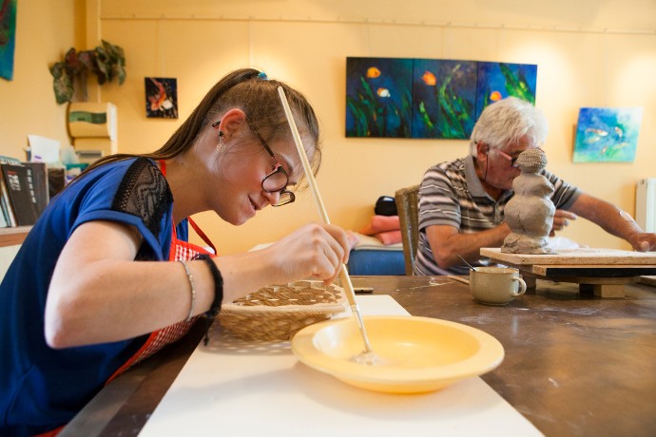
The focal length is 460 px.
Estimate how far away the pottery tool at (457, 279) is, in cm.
151.8
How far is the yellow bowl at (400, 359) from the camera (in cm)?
72.7
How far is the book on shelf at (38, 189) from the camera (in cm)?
277.1
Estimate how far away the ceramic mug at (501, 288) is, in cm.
113.3
